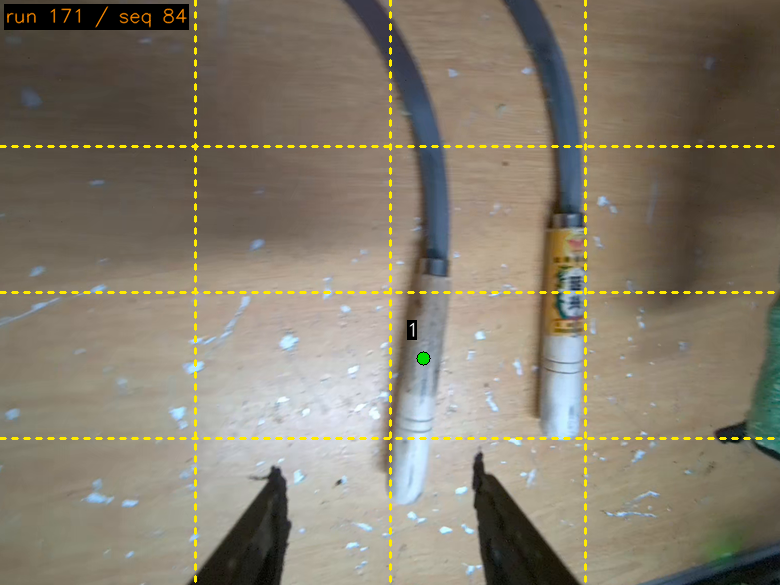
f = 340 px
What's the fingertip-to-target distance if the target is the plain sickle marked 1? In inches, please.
4.0 inches

